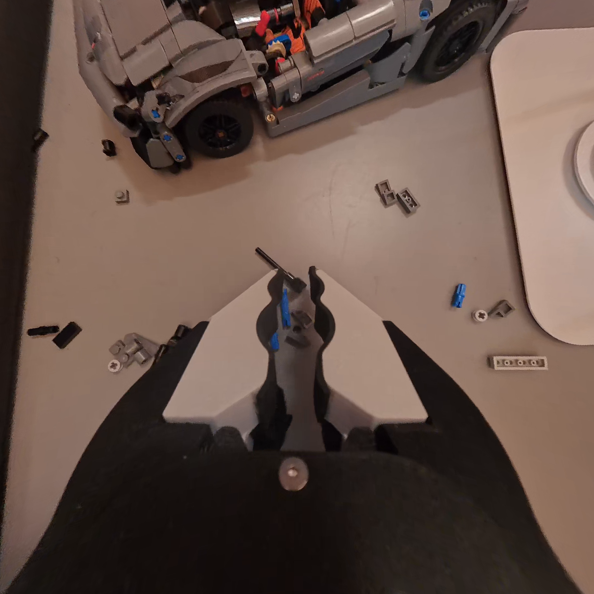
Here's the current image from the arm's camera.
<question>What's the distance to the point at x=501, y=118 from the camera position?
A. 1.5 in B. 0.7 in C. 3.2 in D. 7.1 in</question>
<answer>D</answer>
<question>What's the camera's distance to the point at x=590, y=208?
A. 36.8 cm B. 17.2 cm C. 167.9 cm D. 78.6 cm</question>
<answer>B</answer>
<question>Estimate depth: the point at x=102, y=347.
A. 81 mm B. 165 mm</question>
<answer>B</answer>
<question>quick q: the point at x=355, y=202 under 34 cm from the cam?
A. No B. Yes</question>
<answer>B</answer>
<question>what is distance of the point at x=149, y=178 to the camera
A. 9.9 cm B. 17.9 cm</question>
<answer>B</answer>
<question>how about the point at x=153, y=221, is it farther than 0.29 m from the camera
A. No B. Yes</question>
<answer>A</answer>
